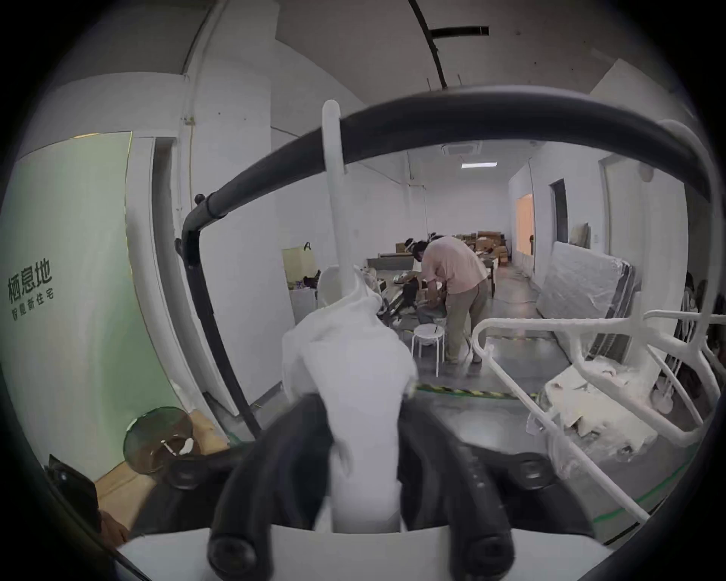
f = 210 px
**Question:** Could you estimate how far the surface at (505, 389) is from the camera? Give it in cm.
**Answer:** 157.8 cm from the camera.

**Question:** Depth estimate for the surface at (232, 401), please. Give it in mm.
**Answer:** Around 1465 mm.

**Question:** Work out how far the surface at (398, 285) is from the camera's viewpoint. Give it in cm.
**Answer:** About 347.6 cm from the camera.

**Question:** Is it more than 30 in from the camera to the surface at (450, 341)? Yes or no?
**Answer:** Yes

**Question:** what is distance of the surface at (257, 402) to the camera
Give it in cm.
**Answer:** Somewhere near 168.7 cm.

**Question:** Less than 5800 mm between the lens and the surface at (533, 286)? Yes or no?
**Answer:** Yes

